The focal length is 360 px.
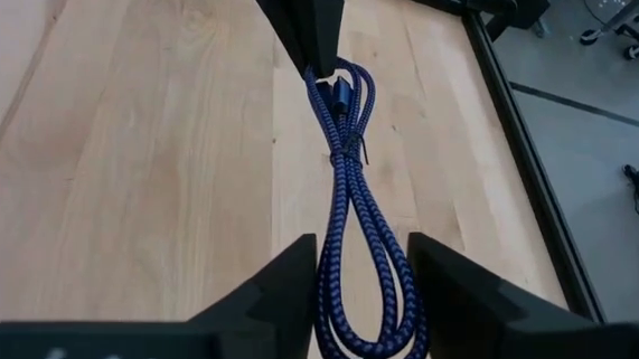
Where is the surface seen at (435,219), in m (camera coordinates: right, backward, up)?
(0.112, -0.347, -0.039)

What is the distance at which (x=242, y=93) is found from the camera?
340 mm

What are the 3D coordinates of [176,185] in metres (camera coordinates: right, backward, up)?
(-0.108, -0.274, -0.004)

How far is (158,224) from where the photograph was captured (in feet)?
0.838

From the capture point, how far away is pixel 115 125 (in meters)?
0.281

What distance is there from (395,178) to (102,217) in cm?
24.8

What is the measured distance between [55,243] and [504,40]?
2707 millimetres

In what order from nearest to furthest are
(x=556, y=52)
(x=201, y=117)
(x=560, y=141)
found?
(x=201, y=117) < (x=560, y=141) < (x=556, y=52)

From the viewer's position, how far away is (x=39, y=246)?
0.224 m

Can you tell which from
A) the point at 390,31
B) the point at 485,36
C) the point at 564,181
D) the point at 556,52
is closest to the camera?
the point at 390,31

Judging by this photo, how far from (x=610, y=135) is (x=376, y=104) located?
8.474 ft

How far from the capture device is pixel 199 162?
290 mm

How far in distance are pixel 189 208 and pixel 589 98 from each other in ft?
9.468

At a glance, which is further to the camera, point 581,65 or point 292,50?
point 581,65

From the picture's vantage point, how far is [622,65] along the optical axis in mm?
2884

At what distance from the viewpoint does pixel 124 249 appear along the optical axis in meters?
0.240

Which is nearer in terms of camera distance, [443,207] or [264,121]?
[264,121]

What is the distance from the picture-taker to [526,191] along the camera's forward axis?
1.351ft

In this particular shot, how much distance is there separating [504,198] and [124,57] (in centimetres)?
40.0

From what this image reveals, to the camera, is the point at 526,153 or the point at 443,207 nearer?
the point at 443,207

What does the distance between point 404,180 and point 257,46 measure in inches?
8.03

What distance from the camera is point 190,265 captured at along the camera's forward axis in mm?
250

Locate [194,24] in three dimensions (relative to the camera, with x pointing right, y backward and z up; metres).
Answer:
(-0.124, -0.362, 0.154)
